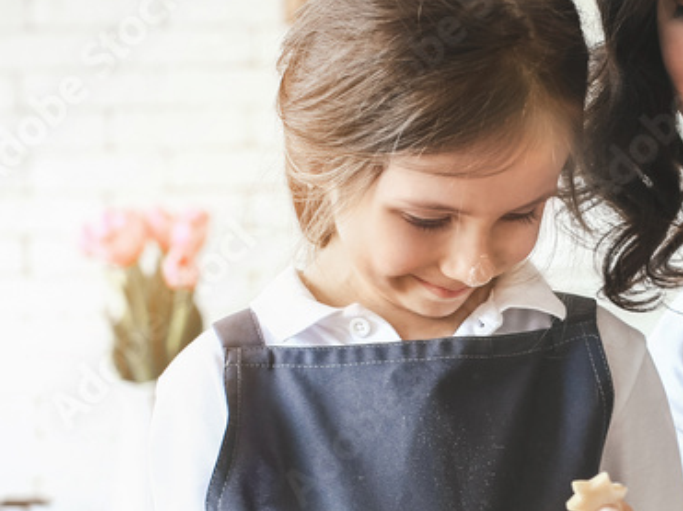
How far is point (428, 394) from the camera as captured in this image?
1346mm

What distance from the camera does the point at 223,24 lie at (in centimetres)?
302

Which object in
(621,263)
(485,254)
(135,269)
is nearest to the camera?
(485,254)

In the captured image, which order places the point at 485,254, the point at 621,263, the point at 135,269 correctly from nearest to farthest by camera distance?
the point at 485,254, the point at 621,263, the point at 135,269

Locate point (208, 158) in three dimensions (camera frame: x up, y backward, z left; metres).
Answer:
(0.19, -3.03, 0.26)

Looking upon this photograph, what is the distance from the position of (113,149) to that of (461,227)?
73.8 inches

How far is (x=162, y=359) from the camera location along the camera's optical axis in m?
2.58

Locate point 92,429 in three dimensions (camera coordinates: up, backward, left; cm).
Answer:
(-35, -304, 49)

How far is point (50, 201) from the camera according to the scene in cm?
306

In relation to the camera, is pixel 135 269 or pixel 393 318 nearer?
pixel 393 318

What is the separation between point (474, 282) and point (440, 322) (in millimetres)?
146

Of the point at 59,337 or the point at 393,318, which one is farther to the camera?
the point at 59,337

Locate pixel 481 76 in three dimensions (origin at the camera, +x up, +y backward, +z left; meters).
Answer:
(0.16, -1.29, -0.12)

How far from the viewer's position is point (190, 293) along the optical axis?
2616 mm

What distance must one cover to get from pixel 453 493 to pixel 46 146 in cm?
191

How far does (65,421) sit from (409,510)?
183 centimetres

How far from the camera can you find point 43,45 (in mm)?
3077

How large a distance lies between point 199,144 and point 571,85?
1735 mm

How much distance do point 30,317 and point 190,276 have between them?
1.97 feet

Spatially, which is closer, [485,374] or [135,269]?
[485,374]

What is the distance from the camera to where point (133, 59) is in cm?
304

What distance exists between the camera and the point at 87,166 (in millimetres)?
3058

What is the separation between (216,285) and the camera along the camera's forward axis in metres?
2.98
